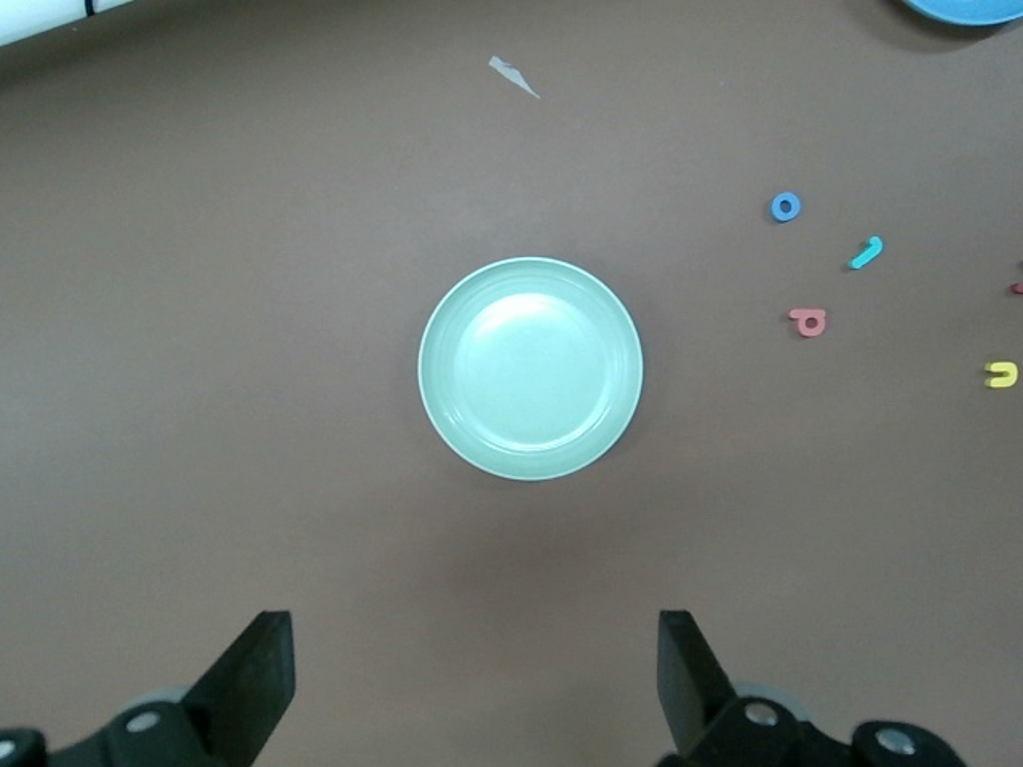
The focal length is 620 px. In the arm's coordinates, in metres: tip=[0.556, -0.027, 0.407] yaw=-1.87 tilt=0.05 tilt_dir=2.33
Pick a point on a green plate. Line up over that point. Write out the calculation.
Green plate: at (531, 355)
Where the gripper would land: (516, 399)
Offset right in the image ≈ 0.014 m
Offset up in the image ≈ 0.040 m
Image right, in the arm's axes = (cos(yaw), sin(yaw)) = (cos(-1.87), sin(-1.87)) = (-0.295, -0.956)
Image up, in the arm's axes = (-sin(yaw), cos(yaw)) = (0.956, -0.295)
Move = offset right · image right + offset up · image up = 0.014 · (-0.295, -0.956) + 0.040 · (0.956, -0.295) = (0.034, -0.025) m
New position = tip + move = (0.556, -0.027) + (0.034, -0.025) = (0.590, -0.052) m
Distance to move = √(0.034² + (-0.025)²) = 0.042 m
Already lined up (within 0.02 m)? 0.042 ≥ 0.02, so no
